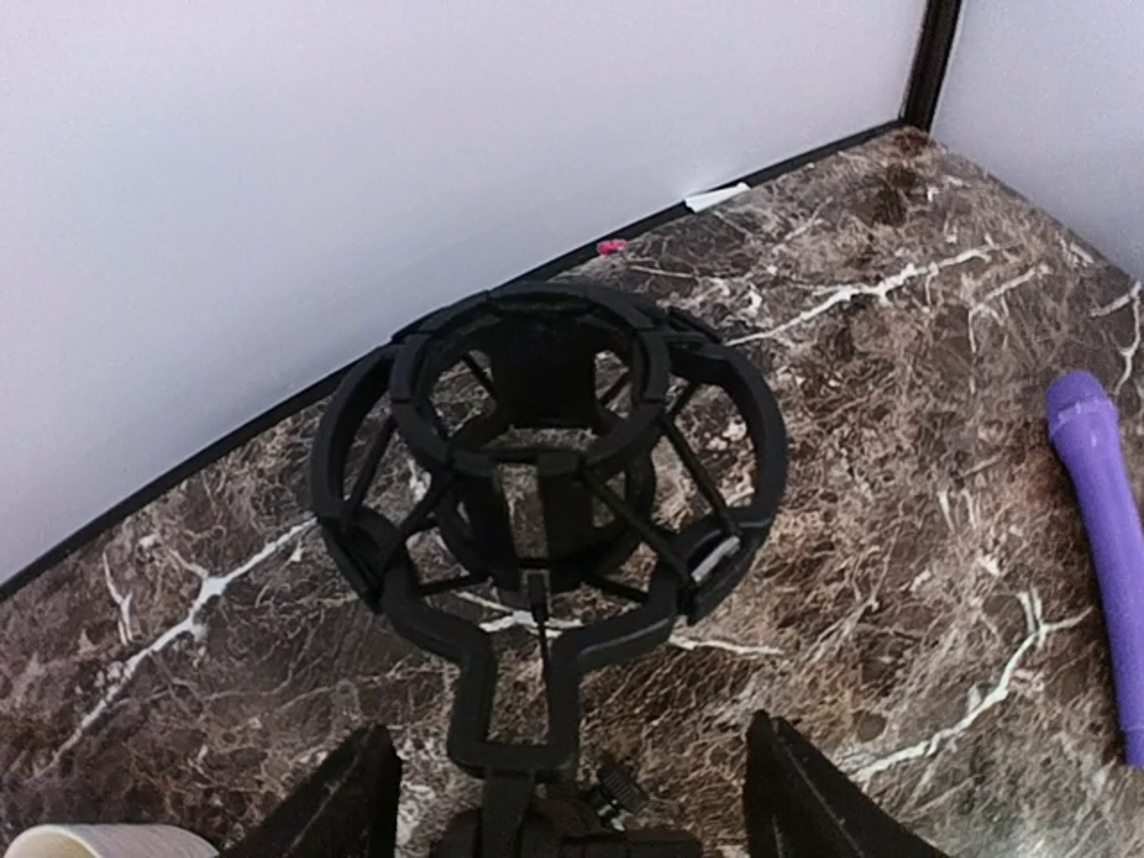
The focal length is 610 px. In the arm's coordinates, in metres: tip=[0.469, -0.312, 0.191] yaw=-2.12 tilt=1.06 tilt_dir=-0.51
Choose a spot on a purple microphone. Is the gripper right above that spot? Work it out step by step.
Purple microphone: pixel (1082, 415)
Going straight down, the gripper lands at: (571, 755)
Error right in the picture ≈ 0.293 m
Error up in the picture ≈ 0.151 m
Picture right, in the arm's axes = (cos(yaw), sin(yaw)) = (cos(-2.12), sin(-2.12)) = (-0.522, -0.853)
Picture up, in the arm's axes = (-sin(yaw), cos(yaw)) = (0.853, -0.522)
Move = error right · picture right + error up · picture up = 0.293 · (-0.522, -0.853) + 0.151 · (0.853, -0.522) = (-0.024, -0.329) m
New position = tip + move = (0.469, -0.312) + (-0.024, -0.329) = (0.445, -0.641) m
Length of the move = √((-0.024)² + (-0.329)²) = 0.330 m
Lined up (within 0.02 m)? 0.330 ≥ 0.02, so no
